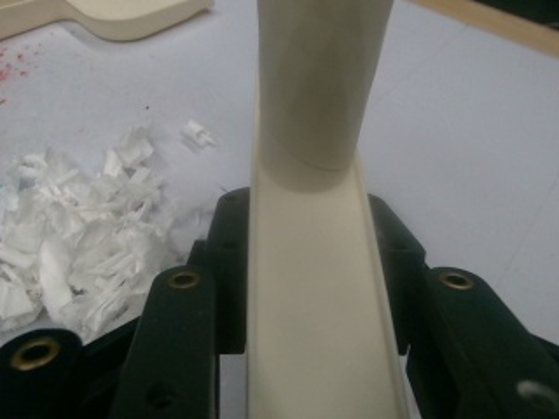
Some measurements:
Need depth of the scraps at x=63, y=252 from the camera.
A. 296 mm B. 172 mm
B
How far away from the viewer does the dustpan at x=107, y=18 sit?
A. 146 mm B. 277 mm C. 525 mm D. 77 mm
B
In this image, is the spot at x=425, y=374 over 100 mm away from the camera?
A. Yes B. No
B
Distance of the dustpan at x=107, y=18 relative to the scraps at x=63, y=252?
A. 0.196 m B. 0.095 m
A
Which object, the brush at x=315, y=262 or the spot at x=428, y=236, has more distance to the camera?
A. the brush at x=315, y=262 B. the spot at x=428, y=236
B
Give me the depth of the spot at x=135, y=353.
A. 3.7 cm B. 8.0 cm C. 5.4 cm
C
